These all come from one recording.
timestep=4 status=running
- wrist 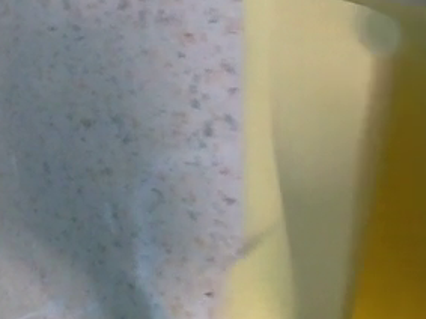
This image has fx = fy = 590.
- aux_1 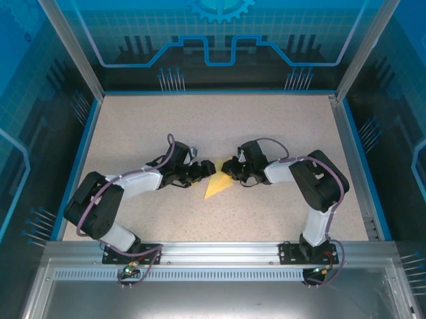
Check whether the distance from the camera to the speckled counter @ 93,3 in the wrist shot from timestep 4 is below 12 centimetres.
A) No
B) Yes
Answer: A
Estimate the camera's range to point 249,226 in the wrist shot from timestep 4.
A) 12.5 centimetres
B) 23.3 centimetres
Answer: A
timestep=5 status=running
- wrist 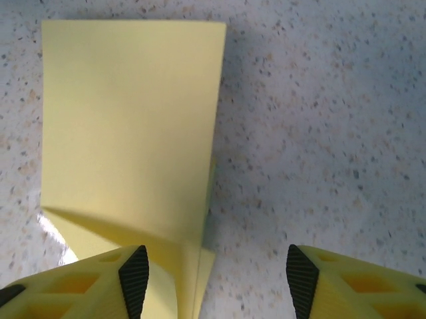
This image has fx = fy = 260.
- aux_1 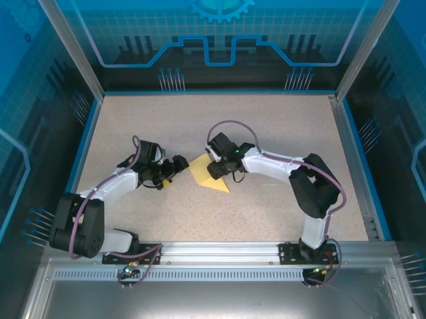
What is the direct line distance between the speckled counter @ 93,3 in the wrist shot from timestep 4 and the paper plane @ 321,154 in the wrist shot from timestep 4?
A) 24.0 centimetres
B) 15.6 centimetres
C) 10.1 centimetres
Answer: C
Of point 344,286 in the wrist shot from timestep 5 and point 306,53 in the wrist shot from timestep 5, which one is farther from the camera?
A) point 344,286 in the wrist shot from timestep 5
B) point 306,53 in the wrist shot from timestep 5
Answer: B
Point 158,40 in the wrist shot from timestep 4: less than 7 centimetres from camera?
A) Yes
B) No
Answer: B
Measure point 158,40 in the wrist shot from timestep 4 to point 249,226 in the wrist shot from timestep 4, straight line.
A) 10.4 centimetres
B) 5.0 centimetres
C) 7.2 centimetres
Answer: B
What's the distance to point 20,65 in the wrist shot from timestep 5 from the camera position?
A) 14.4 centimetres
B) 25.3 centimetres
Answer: A
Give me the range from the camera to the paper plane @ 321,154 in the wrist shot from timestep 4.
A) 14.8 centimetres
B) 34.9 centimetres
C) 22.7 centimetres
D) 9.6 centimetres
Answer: D
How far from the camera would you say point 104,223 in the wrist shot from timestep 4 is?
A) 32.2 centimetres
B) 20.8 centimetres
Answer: B
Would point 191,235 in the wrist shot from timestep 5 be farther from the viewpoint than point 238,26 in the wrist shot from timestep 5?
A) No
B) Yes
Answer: A
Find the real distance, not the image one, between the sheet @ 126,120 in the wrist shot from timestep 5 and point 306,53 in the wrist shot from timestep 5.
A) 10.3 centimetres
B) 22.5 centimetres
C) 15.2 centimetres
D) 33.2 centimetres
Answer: A
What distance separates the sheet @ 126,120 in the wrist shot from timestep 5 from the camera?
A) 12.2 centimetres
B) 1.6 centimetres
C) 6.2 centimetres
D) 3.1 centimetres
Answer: A
